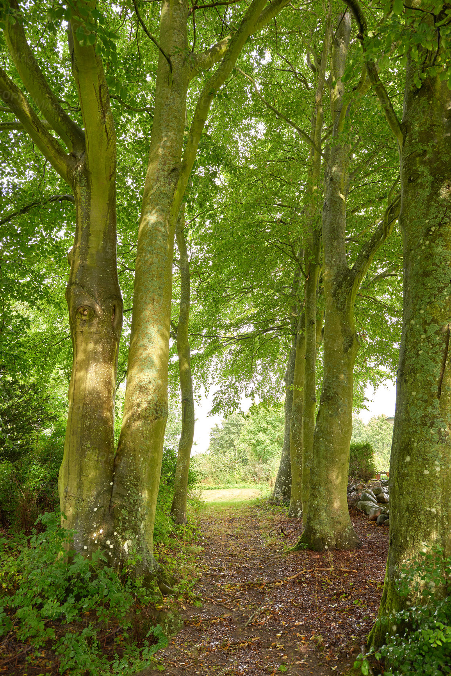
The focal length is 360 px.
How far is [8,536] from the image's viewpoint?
5.27m

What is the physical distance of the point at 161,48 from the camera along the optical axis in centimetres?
486

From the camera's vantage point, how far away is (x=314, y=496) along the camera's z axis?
635 cm

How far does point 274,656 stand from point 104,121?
6.06 metres

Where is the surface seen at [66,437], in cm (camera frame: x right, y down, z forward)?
(-177, 110, 406)

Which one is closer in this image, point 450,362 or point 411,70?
point 450,362

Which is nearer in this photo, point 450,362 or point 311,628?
point 450,362

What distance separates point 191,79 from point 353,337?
4931mm

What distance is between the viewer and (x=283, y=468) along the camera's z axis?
1341 centimetres

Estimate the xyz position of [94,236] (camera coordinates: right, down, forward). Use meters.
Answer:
(-1.61, -1.26, 4.49)

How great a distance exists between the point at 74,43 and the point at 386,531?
30.7 ft

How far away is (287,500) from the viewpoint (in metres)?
12.8

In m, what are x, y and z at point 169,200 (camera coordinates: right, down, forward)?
(-0.73, -1.81, 4.78)

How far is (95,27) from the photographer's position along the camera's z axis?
316 cm

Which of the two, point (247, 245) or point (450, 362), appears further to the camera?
point (247, 245)

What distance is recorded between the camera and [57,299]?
38.6 ft

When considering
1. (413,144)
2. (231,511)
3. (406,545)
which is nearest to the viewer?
(406,545)

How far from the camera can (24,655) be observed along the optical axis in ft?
8.71

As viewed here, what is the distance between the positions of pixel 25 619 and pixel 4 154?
8.17 m

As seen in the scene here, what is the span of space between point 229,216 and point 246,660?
9.27 m

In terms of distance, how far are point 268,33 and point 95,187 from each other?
784cm

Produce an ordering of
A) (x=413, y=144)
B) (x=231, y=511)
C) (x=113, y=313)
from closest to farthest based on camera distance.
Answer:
(x=413, y=144)
(x=113, y=313)
(x=231, y=511)

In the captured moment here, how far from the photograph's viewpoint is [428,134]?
11.8 feet
